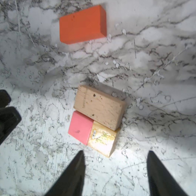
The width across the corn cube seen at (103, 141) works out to 3.2 cm.
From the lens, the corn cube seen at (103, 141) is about 13.8 cm away.
